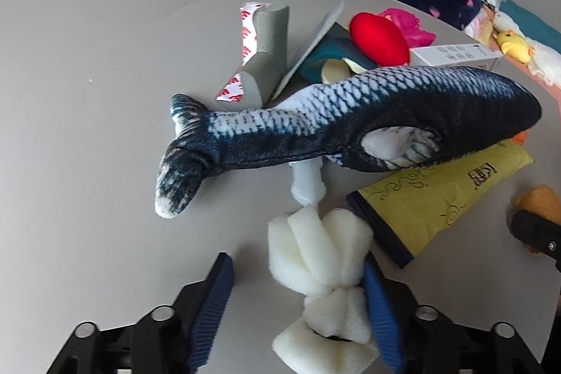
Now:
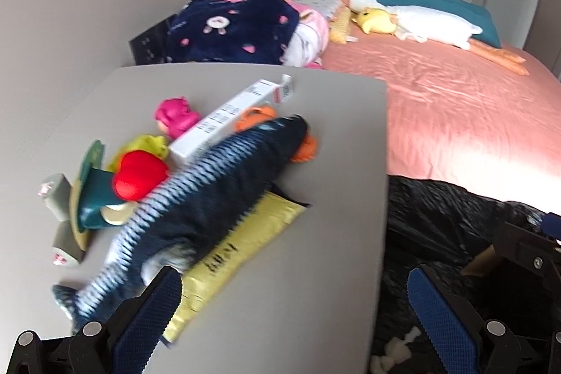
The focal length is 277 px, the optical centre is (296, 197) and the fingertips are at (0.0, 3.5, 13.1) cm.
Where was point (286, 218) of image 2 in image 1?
[523, 162]
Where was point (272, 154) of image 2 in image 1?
[524, 111]
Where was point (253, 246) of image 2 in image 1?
[502, 175]
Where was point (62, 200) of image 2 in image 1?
[276, 30]
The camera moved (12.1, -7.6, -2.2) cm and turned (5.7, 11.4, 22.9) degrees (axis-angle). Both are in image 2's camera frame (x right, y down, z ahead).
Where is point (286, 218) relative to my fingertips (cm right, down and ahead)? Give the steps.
Same point in image 1: (523, 162)
Lens distortion: too large to triangulate
Estimated depth ≈ 20.2 cm
Right of the camera = (x − centre x) × depth / focal length = (286 − 296) × 20.2 / 277 = -0.7 cm
Down from the camera = (y − centre y) × depth / focal length = (218 − 197) × 20.2 / 277 = 1.5 cm
Offset = (right, down, depth) − fingertips = (-0.7, 1.5, 20.2) − (0.0, 3.5, 13.1) = (-0.7, -2.0, 7.1) cm
Between the fingers? no
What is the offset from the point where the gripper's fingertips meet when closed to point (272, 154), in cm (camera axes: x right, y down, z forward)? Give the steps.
Same point in image 1: (524, 111)
Lens distortion: too large to triangulate
Estimated depth ≈ 19.1 cm
Right of the camera = (x − centre x) × depth / focal length = (272 − 296) × 19.1 / 277 = -1.7 cm
Down from the camera = (y − centre y) × depth / focal length = (154 − 197) × 19.1 / 277 = -3.0 cm
Offset = (right, down, depth) − fingertips = (-1.7, -3.0, 19.1) − (0.0, 3.5, 13.1) = (-1.7, -6.5, 6.0) cm
Between the fingers? no
